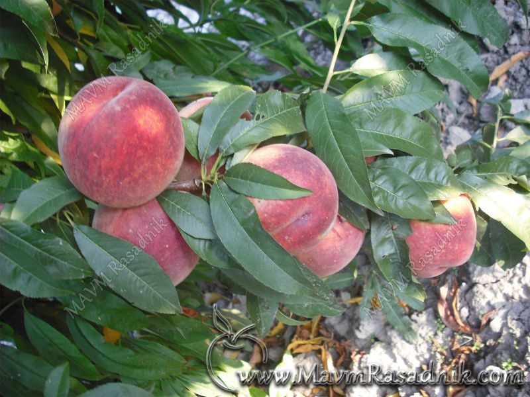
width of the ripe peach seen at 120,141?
Approximately 7.5 centimeters

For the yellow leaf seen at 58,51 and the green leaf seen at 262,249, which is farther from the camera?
The yellow leaf

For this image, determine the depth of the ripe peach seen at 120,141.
Approximately 36.1 centimeters

